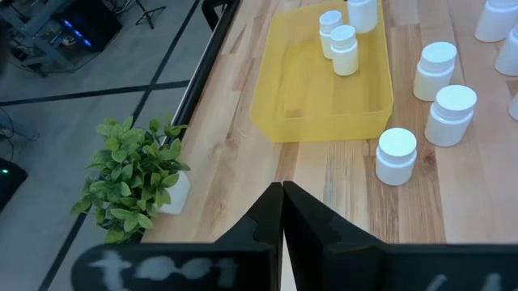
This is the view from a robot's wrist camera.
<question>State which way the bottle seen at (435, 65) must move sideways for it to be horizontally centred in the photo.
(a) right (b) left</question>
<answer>b</answer>
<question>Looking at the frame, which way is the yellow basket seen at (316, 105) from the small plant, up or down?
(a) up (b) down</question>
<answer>a</answer>
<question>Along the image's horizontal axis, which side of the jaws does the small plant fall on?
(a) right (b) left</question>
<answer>b</answer>
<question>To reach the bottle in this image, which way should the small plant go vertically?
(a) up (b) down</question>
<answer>a</answer>
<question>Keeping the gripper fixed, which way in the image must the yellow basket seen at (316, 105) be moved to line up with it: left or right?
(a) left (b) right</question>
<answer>a</answer>
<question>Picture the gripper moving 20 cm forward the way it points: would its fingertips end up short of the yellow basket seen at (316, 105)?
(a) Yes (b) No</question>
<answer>a</answer>
